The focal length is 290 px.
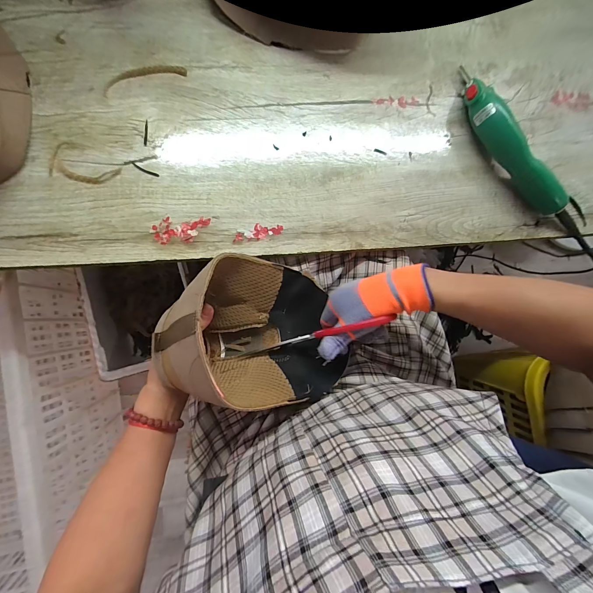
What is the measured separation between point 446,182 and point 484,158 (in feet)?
0.254

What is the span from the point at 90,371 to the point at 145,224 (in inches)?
19.53

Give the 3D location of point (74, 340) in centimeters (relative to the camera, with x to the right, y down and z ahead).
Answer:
(-50.3, 10.0, 65.7)

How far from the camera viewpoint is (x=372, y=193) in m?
0.416

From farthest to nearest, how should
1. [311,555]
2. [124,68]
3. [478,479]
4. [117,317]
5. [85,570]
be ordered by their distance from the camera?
[117,317]
[124,68]
[85,570]
[478,479]
[311,555]

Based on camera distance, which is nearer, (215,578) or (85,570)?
(215,578)

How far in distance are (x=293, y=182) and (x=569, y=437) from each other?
2.059 ft

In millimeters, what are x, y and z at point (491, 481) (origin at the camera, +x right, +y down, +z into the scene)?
(125, 118, 186)

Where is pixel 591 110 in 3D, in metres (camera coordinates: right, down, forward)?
(0.478, -0.302, 0.470)

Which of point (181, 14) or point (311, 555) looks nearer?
point (311, 555)

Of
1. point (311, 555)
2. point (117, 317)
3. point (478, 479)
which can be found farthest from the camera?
point (117, 317)

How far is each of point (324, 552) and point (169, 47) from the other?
0.573 metres

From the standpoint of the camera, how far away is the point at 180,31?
0.404 meters

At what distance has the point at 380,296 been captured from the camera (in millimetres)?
319

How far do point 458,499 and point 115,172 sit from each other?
1.575ft

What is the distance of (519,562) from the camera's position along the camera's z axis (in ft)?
0.482

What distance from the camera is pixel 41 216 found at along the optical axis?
36.0 cm

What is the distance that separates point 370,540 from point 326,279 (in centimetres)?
31.3

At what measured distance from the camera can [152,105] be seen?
0.389 m

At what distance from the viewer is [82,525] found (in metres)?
0.267

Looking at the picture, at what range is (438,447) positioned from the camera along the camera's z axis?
0.212 metres

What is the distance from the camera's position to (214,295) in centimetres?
35.8

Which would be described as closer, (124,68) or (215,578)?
(215,578)
